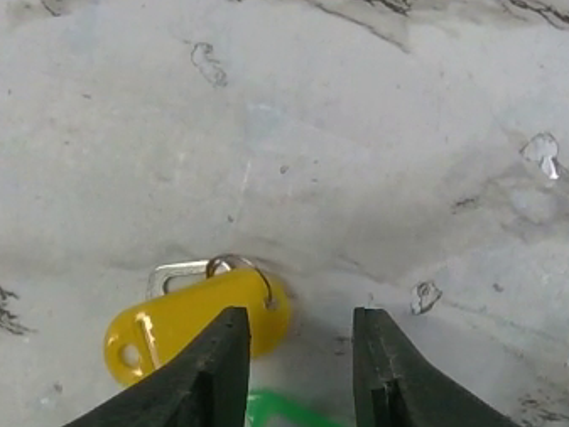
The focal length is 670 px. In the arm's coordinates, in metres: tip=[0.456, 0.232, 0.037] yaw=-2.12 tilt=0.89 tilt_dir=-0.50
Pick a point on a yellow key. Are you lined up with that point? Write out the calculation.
Yellow key: pixel (152, 331)
Spot straight below the gripper: (306, 311)
Gap right in the image ≈ -0.038 m
Gap up in the image ≈ -0.005 m
Image right, in the arm's axes = (cos(yaw), sin(yaw)) = (cos(-2.12), sin(-2.12)) = (-0.522, -0.853)
Image up, in the arm's axes = (-sin(yaw), cos(yaw)) = (0.853, -0.522)
Move = gap right * image right + gap up * image up = -0.038 * (-0.522, -0.853) + (-0.005) * (0.853, -0.522) = (0.016, 0.035) m
New position = tip + move = (0.456, 0.232) + (0.016, 0.035) = (0.472, 0.267) m
Distance to move = sqrt(0.016^2 + 0.035^2) = 0.038 m
Lined up (within 0.02 m)? 0.038 >= 0.02, so no
